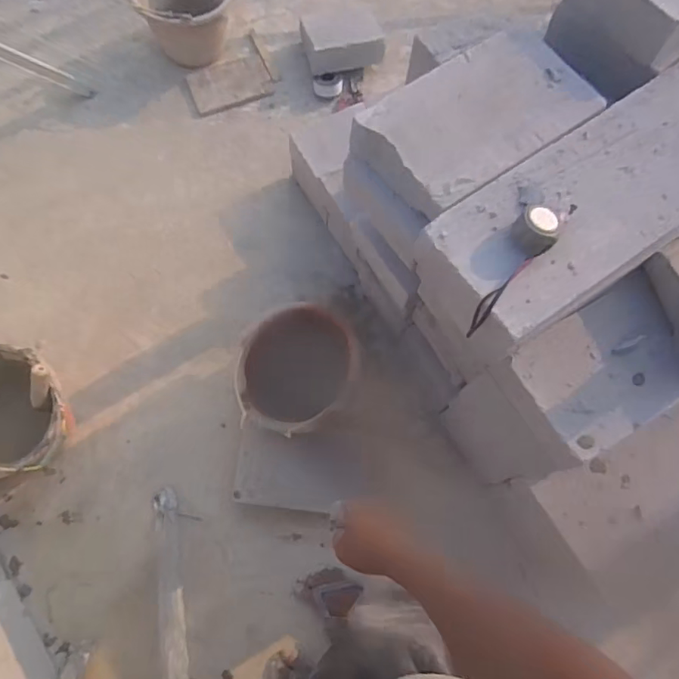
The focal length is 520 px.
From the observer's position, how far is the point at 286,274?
141.0 centimetres

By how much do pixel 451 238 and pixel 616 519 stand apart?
64.4 cm

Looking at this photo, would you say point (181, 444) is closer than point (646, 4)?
No

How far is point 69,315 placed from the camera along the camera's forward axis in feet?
4.549

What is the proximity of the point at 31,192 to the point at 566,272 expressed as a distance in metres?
1.453

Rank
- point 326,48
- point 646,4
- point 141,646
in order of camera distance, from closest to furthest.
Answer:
point 646,4, point 141,646, point 326,48

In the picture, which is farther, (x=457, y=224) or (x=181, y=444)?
(x=181, y=444)

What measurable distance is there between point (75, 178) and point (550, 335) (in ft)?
4.557

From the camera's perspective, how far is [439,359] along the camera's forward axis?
1.180 meters

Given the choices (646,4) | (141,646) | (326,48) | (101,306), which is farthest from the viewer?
(326,48)

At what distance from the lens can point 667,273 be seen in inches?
32.04

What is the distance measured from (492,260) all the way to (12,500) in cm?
120.8

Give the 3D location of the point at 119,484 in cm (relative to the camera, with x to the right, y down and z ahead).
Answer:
(-53.0, 35.1, 122.6)

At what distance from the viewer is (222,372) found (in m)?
1.335

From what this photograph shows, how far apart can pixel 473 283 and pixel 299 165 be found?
964 mm

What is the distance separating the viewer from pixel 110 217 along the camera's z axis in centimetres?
158.3

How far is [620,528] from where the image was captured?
0.957 m

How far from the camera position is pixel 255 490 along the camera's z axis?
112.7 centimetres

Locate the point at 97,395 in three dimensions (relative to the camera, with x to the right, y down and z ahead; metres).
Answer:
(-0.618, 0.146, 1.310)

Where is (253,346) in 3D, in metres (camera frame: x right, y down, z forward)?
(-0.198, 0.019, 1.191)

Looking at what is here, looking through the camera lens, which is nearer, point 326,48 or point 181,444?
point 181,444

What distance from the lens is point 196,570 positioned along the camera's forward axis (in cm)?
116.4

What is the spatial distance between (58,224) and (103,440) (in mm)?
650
